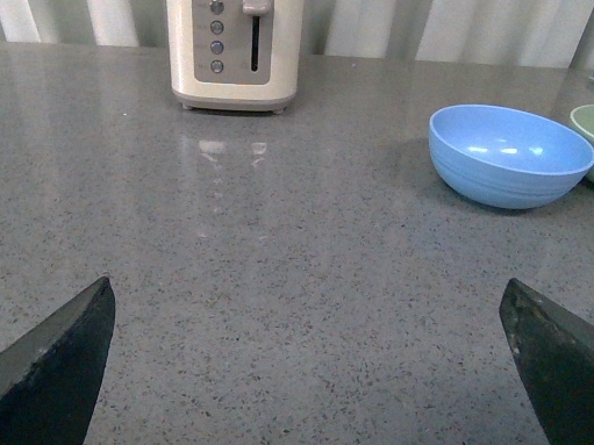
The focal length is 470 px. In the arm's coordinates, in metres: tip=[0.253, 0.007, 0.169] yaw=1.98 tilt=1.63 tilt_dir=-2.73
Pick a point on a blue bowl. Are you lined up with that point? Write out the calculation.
Blue bowl: pixel (505, 150)
Where the gripper would land if lowered vertically: below the image
Error right in the image ≈ 0.229 m
Error up in the image ≈ 0.332 m
Image right, in the arm's axes = (cos(yaw), sin(yaw)) = (cos(1.98), sin(1.98)) = (-0.398, 0.917)
Image up, in the arm's axes = (-sin(yaw), cos(yaw)) = (-0.917, -0.398)
Move = error right × image right + error up × image up = 0.229 × (-0.398, 0.917) + 0.332 × (-0.917, -0.398) = (-0.396, 0.078) m
New position = tip + move = (0.253, 0.007) + (-0.396, 0.078) = (-0.143, 0.085) m
Distance to move = √((-0.396)² + 0.078²) = 0.404 m
Lined up (within 0.02 m)? 0.404 ≥ 0.02, so no
